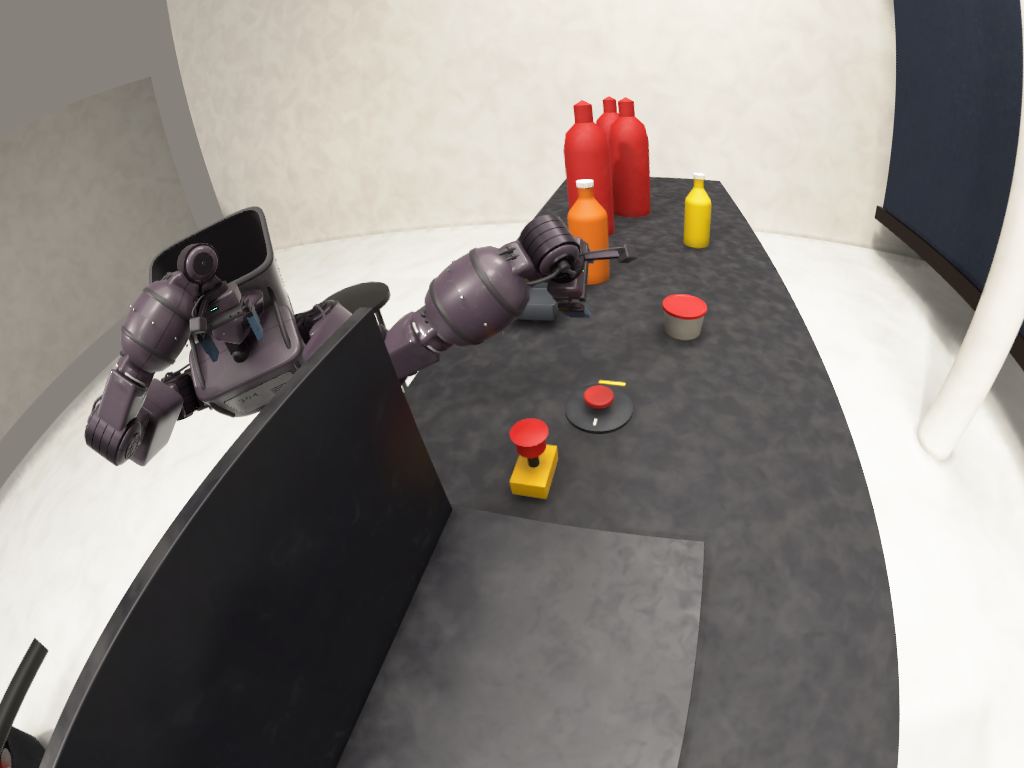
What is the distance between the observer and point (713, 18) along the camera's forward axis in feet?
8.329

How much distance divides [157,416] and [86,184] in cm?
903.3

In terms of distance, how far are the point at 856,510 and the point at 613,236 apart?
1.327m

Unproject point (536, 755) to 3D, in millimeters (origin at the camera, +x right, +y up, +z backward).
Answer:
(29, -440, -357)

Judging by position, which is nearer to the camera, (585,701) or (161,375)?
(585,701)

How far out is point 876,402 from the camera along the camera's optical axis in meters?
1.786

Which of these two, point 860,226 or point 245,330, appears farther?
point 860,226

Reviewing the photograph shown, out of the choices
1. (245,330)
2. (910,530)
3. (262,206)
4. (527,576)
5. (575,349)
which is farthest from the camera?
(262,206)

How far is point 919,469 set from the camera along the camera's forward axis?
138.8cm

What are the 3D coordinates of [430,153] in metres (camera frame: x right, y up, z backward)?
(-0.961, 2.717, -4.348)

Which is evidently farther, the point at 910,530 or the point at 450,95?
the point at 450,95

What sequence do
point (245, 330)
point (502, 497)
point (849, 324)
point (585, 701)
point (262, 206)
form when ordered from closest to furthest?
point (585, 701)
point (502, 497)
point (245, 330)
point (849, 324)
point (262, 206)

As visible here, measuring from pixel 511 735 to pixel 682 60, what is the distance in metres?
4.674

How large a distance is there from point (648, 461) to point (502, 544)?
301 millimetres

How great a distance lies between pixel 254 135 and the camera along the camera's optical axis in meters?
4.620

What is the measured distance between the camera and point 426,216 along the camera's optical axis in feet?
16.174

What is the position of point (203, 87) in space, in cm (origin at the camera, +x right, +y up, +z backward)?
(-490.8, 471.7, -414.1)

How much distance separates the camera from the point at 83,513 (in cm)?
189.2

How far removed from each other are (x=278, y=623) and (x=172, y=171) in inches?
409.39

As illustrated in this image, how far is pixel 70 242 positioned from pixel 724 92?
10294 millimetres

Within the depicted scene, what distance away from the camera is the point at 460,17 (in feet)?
10.403

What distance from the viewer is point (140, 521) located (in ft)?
6.010

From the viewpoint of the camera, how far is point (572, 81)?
11.217 ft
